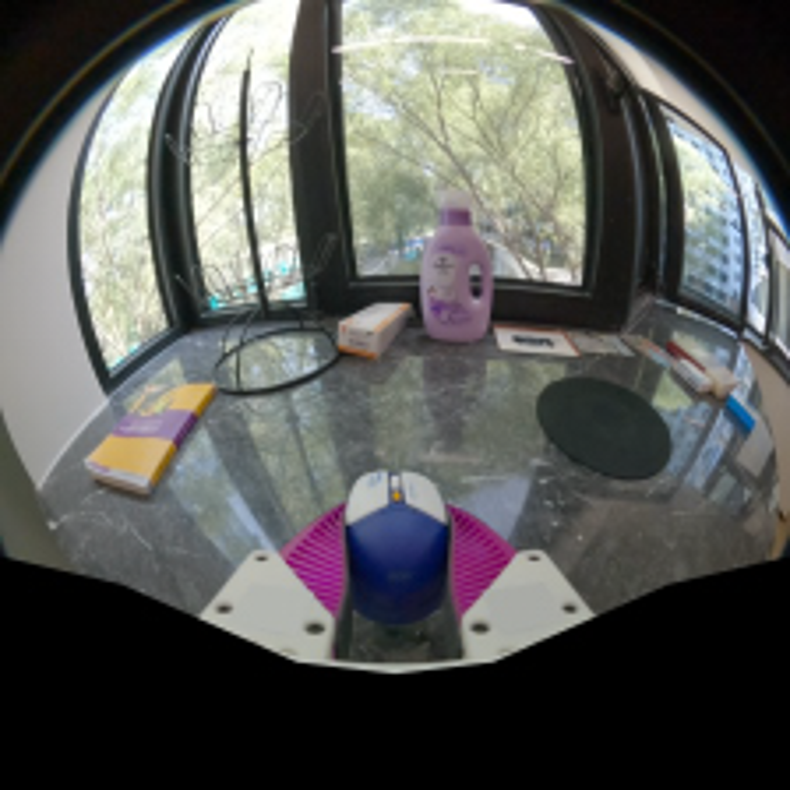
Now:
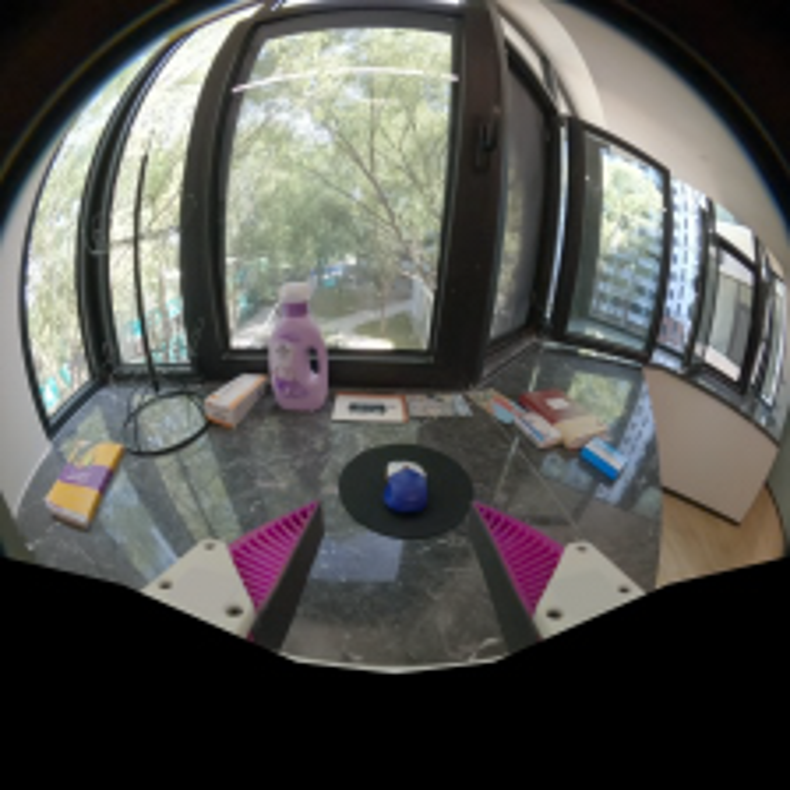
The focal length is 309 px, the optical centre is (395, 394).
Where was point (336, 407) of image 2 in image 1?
[499, 339]
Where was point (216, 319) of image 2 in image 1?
[343, 238]
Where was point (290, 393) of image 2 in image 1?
[449, 317]
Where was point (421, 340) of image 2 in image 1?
[575, 275]
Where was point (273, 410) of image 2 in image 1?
[423, 340]
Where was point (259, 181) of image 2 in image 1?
[385, 101]
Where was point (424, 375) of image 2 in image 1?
[582, 312]
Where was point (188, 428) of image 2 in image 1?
[311, 362]
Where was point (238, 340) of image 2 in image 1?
[363, 270]
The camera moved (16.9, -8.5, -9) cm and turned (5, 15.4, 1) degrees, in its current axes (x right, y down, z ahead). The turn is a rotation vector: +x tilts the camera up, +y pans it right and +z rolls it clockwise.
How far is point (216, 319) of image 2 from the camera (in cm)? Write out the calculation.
Match in image 1: (343, 238)
Lens distortion: too large to triangulate
Depth ≈ 64.7 cm
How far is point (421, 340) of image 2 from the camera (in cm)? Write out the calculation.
Match in image 1: (575, 275)
Lens distortion: too large to triangulate
Depth ≈ 78.3 cm
